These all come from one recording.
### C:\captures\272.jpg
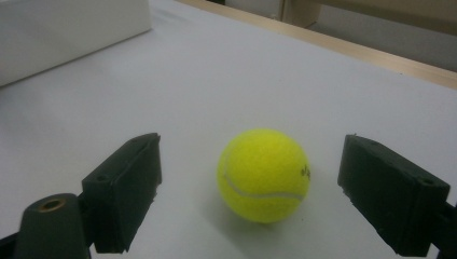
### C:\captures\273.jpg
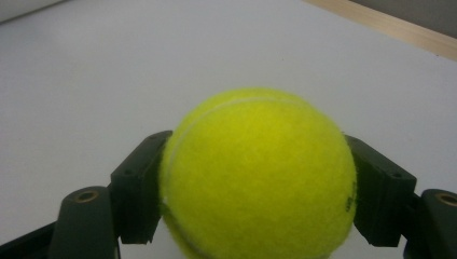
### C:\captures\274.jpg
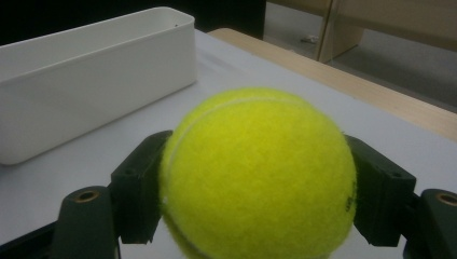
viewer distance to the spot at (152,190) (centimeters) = 7.4
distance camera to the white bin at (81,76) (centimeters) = 25.2
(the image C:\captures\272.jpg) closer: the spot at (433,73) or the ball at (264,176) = ball at (264,176)
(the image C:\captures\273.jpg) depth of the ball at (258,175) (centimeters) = 6.7
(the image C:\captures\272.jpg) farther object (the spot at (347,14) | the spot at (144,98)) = spot at (347,14)
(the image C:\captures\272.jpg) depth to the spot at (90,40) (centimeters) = 36.4
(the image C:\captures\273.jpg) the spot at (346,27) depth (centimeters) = 28.8
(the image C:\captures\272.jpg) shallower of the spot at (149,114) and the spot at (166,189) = spot at (166,189)
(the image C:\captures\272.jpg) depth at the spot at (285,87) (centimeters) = 30.8
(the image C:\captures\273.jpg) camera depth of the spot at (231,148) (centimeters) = 6.8
